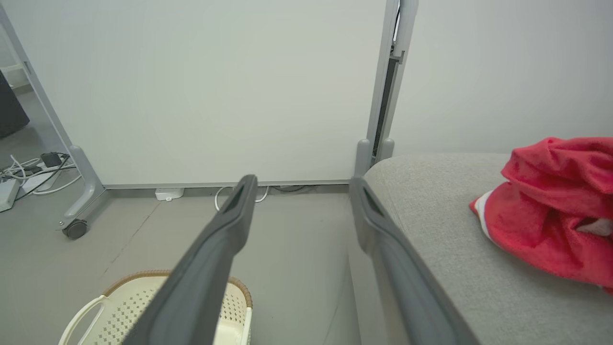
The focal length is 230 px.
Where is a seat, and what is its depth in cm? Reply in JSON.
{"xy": [431, 230], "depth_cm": 30.1}
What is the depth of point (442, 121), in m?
0.728
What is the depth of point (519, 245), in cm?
22.8
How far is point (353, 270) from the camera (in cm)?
48.4
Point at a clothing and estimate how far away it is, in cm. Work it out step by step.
Location: (551, 210)
Edges: (541, 141), (541, 269)
Apparent size = 269 − 141 = 128 px
True size ≈ 12.2 cm
Distance from the camera = focal length × true size / apparent size = 230 × 12.2 / 128 = 21.9 cm
